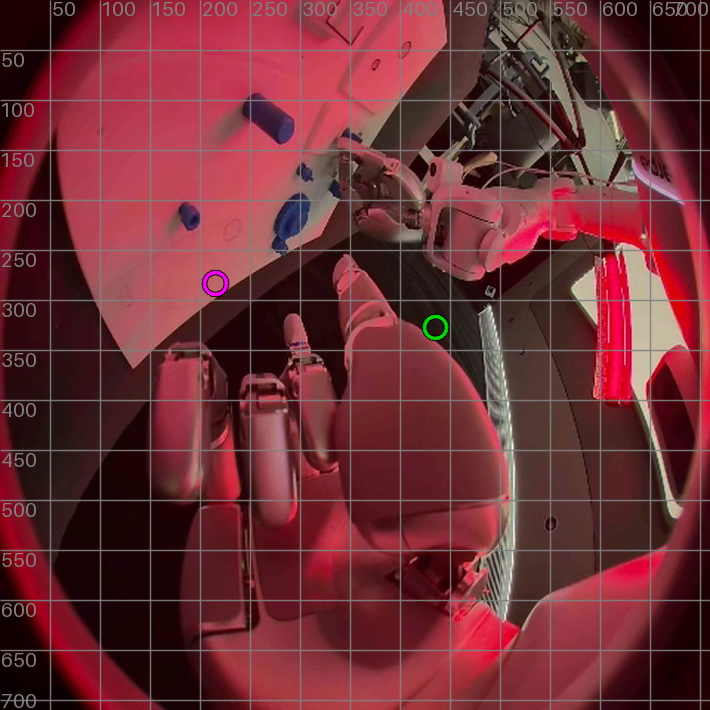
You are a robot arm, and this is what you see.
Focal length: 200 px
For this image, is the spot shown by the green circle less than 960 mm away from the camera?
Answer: nope
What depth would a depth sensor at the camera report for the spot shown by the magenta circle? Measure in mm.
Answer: approximately 208 mm
